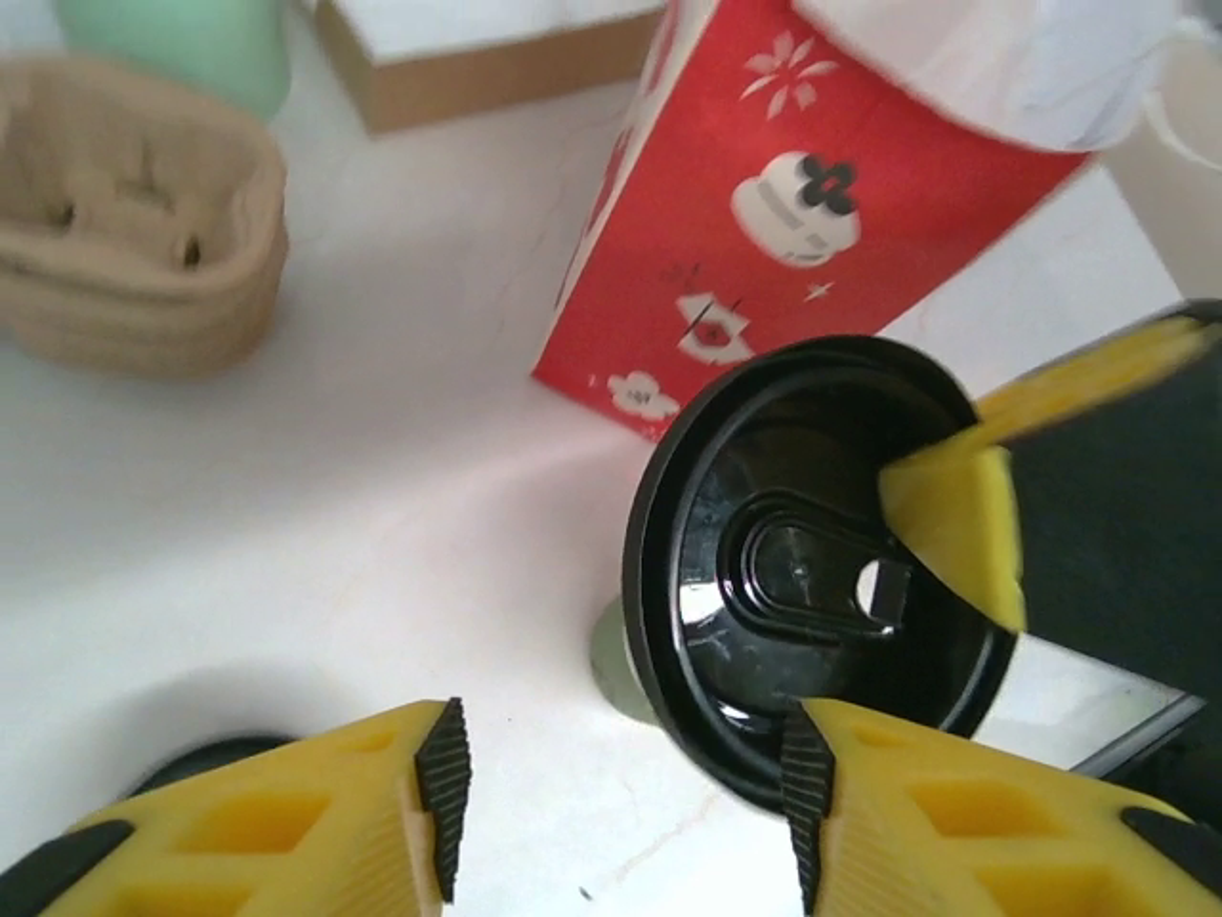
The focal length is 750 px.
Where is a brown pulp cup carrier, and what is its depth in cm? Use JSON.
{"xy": [142, 190], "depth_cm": 31.9}
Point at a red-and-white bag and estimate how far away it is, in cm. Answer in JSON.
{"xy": [787, 201], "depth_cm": 23.7}
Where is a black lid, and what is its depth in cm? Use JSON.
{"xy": [774, 591], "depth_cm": 15.3}
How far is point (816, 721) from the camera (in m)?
0.084
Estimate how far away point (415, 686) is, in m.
0.344
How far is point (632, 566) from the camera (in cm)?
12.7
